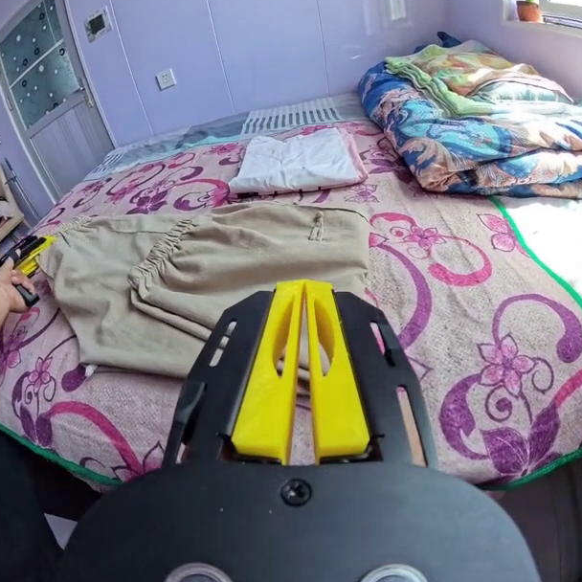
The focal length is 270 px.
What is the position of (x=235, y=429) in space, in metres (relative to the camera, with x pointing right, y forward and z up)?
(-0.014, 0.064, -0.035)

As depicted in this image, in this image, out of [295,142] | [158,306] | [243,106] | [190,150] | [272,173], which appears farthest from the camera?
[243,106]

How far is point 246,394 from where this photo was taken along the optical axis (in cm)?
7.2

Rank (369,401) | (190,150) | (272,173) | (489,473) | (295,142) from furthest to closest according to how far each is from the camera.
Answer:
(190,150)
(295,142)
(272,173)
(489,473)
(369,401)

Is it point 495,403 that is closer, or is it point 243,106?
point 495,403

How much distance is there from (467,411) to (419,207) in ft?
1.028

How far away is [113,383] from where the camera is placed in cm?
25.3

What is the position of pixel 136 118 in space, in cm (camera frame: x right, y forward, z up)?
(-79.4, 108.2, 87.0)

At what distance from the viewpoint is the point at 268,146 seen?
1.978 ft

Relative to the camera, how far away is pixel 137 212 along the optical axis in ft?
1.795

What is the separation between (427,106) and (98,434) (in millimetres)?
784

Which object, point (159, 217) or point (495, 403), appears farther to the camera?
point (159, 217)

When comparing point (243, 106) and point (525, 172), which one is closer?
point (525, 172)

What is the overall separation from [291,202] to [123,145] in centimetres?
132.5

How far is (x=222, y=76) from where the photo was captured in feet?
3.180

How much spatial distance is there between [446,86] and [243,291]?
659 mm

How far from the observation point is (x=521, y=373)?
0.615ft

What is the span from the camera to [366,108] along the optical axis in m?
0.767

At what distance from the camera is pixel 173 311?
0.290 meters

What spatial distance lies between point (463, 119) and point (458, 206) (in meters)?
0.200

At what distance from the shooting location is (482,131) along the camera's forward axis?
33.8 centimetres

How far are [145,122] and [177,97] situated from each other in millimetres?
220

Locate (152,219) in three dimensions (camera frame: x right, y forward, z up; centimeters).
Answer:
(-25.2, 44.7, 12.8)
